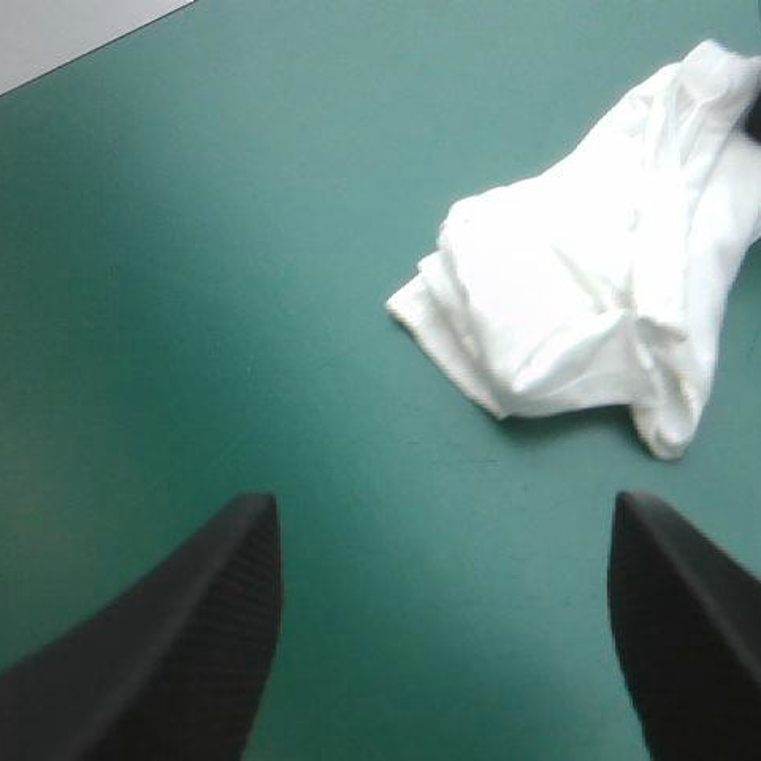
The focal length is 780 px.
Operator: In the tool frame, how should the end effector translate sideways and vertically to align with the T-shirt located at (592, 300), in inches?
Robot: 3 right; 3 down
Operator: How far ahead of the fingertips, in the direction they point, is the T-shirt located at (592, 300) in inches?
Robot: 13
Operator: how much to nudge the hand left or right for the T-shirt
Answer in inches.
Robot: 3 right
